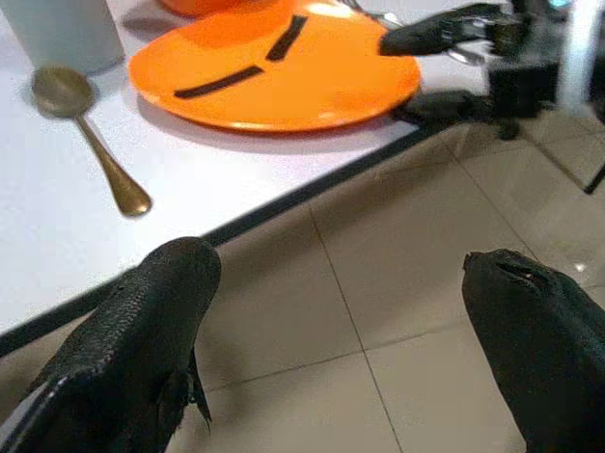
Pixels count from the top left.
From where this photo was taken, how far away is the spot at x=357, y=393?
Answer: Approx. 81.0 centimeters
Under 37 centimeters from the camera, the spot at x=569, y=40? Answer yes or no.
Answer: Yes
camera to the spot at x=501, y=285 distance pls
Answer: Approx. 8.2 centimeters
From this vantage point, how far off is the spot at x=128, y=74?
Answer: Approx. 30.9 centimeters
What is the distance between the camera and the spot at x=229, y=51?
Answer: Approx. 35.5 centimeters
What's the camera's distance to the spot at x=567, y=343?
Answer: Approx. 6.3 centimeters
